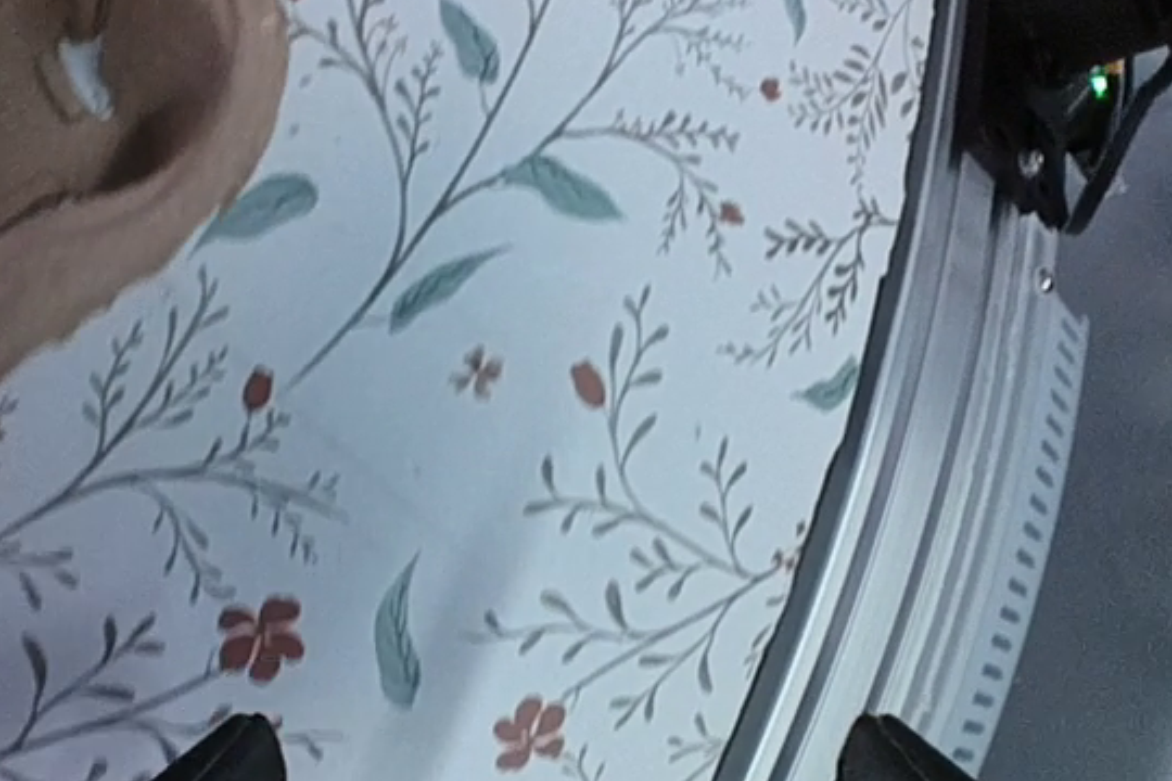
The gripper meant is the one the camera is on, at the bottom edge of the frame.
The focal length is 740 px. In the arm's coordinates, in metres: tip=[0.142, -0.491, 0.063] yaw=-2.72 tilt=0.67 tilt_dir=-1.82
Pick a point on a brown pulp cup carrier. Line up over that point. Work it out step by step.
Brown pulp cup carrier: pixel (81, 31)
Spot straight below the gripper: (439, 655)
Error right in the image: about -0.079 m
Error up in the image: about 0.122 m
Image right, in the arm's axes = (cos(yaw), sin(yaw)) = (cos(-2.72), sin(-2.72)) = (-0.912, -0.409)
Image up, in the arm's axes = (-sin(yaw), cos(yaw)) = (0.409, -0.912)
Move = error right * image right + error up * image up = -0.079 * (-0.912, -0.409) + 0.122 * (0.409, -0.912) = (0.122, -0.079) m
New position = tip + move = (0.142, -0.491) + (0.122, -0.079) = (0.264, -0.570) m
Length of the move = sqrt(0.122^2 + (-0.079)^2) = 0.145 m
Lined up before moving (within 0.02 m)? 0.145 >= 0.02, so no
